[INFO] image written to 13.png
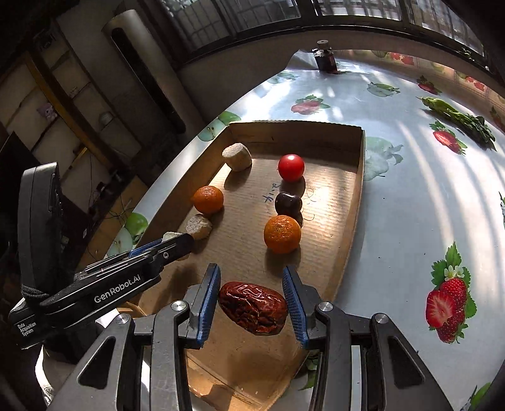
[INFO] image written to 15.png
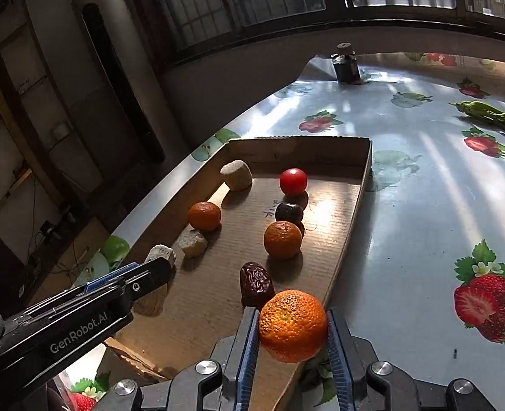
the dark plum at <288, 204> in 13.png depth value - 6.9 in
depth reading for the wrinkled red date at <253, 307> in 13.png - 3.8 in
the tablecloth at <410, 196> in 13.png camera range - 6.0 in
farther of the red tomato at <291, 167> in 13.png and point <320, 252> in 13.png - The red tomato at <291, 167> in 13.png
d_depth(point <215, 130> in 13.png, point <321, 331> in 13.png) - 10.0 in
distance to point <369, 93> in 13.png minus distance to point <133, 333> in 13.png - 8.4 in
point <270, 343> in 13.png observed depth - 5.2 in
